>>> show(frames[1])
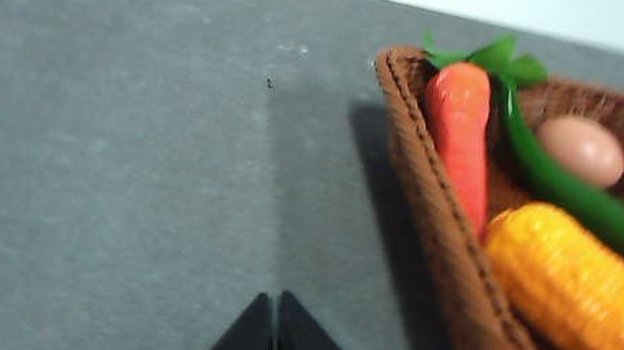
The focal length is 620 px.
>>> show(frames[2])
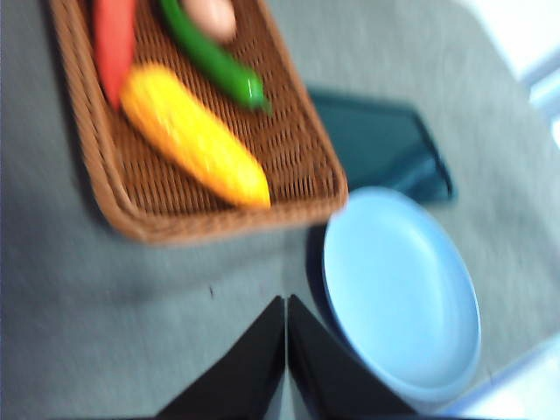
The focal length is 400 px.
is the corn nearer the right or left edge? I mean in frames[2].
Left.
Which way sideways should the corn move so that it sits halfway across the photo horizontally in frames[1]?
Left.
